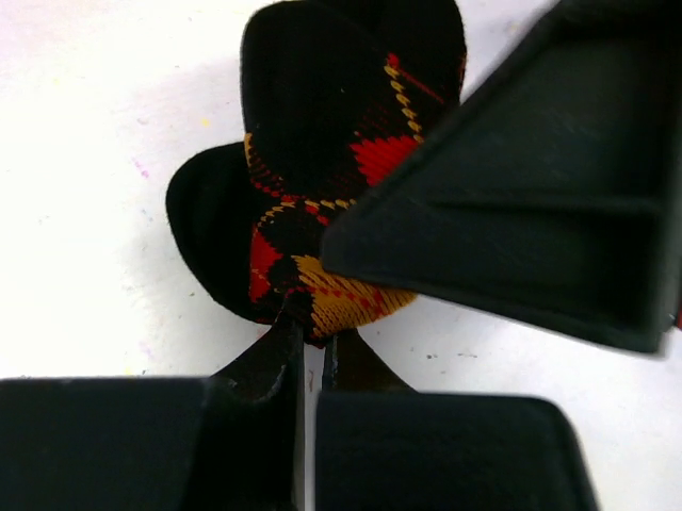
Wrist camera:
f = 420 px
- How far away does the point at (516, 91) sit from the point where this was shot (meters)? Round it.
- 0.08 meters.
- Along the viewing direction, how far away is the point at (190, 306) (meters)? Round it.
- Somewhere near 0.16 meters.
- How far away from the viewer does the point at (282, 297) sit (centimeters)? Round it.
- 12 centimeters or so.
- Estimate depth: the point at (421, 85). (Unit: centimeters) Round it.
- I'd estimate 10 centimeters.
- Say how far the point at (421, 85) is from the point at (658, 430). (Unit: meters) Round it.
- About 0.24 meters, straight-line.
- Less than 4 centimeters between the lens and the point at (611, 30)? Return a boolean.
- false
